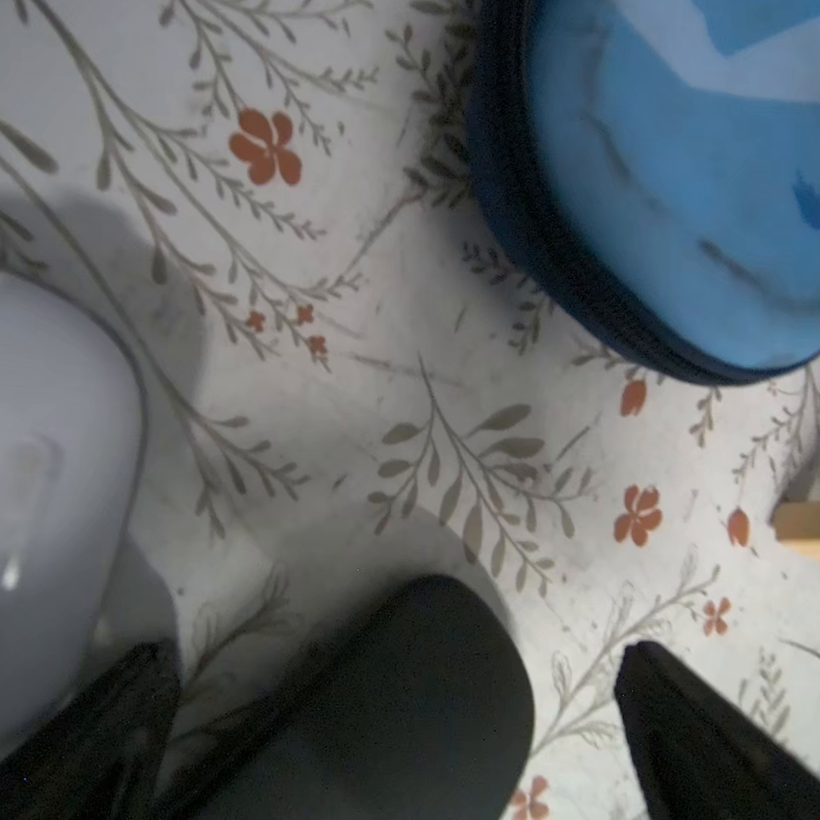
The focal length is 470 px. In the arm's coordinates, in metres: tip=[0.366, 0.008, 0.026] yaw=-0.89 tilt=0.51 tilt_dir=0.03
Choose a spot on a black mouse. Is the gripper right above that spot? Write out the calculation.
Black mouse: pixel (375, 706)
Spot straight below the gripper: (369, 624)
Error right in the picture ≈ -0.005 m
Error up in the picture ≈ -0.005 m
Picture right, in the arm's axes = (cos(yaw), sin(yaw)) = (cos(-0.89), sin(-0.89)) = (0.629, -0.777)
Picture up, in the arm's axes = (-sin(yaw), cos(yaw)) = (0.777, 0.629)
Move = error right * picture right + error up * picture up = -0.005 * (0.629, -0.777) + (-0.005) * (0.777, 0.629) = (-0.007, 0.001) m
Target = tip + move = (0.366, 0.008) + (-0.007, 0.001) = (0.359, 0.009) m
Distance to move = sqrt((-0.007)^2 + 0.001^2) = 0.007 m
Lined up (within 0.02 m)? 0.007 < 0.02, so yes
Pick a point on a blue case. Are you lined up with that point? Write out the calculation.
Blue case: pixel (738, 162)
Spot straight below the gripper: (369, 624)
Error right in the picture ≈ 0.061 m
Error up in the picture ≈ 0.092 m
Picture right, in the arm's axes = (cos(yaw), sin(yaw)) = (cos(-0.89), sin(-0.89)) = (0.629, -0.777)
Picture up, in the arm's axes = (-sin(yaw), cos(yaw)) = (0.777, 0.629)
Move = error right * picture right + error up * picture up = 0.061 * (0.629, -0.777) + 0.092 * (0.777, 0.629) = (0.110, 0.010) m
Target = tip + move = (0.366, 0.008) + (0.110, 0.010) = (0.476, 0.018) m
Distance to move = sqrt(0.110^2 + 0.010^2) = 0.110 m
Lined up (within 0.02 m)? 0.110 >= 0.02, so no
